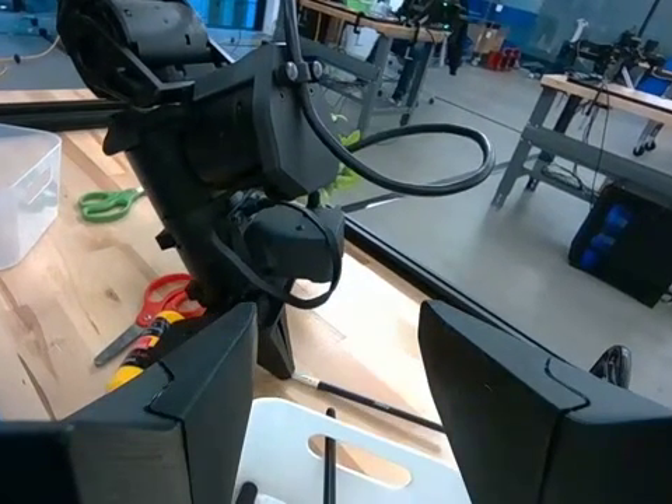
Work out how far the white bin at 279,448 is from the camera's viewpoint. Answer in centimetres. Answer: Approximately 25.3 centimetres
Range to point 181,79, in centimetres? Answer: Approximately 26.8 centimetres
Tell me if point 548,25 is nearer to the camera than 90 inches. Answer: No
